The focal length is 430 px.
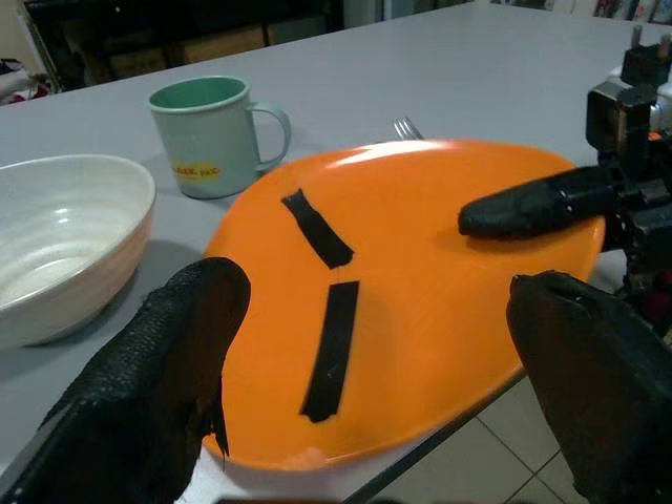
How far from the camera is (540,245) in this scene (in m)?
0.208

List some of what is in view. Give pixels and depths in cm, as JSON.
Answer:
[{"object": "plate", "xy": [420, 263], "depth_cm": 23.8}]

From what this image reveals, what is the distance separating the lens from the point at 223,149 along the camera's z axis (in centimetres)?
33.2

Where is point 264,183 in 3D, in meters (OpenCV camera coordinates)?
(-0.054, -0.052, 0.303)

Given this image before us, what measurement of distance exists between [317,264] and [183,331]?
7.40 inches

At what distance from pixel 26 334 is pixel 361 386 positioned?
0.155 m

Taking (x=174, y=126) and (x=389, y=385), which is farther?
(x=174, y=126)

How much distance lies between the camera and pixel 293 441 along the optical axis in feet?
0.544

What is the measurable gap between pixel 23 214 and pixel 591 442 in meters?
0.330

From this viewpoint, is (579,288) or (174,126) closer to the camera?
(579,288)

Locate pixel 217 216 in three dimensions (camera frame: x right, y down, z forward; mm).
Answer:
(-96, -31, 334)

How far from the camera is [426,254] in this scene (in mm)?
241

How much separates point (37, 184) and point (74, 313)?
5.00 inches

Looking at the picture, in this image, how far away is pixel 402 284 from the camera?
23.1 cm

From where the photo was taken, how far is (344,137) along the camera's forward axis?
16.95 inches

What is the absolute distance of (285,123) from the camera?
1.125ft

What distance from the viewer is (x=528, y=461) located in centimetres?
84.5

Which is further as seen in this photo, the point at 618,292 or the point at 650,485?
the point at 618,292
